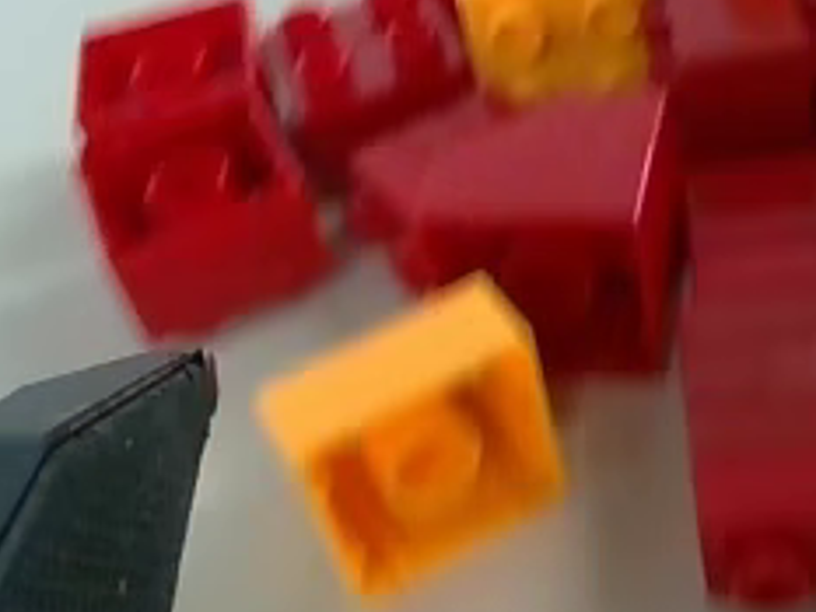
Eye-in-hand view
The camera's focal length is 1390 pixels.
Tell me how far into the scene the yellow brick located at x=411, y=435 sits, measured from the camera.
~15.6 centimetres
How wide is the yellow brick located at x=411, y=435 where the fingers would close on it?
~2.9 centimetres
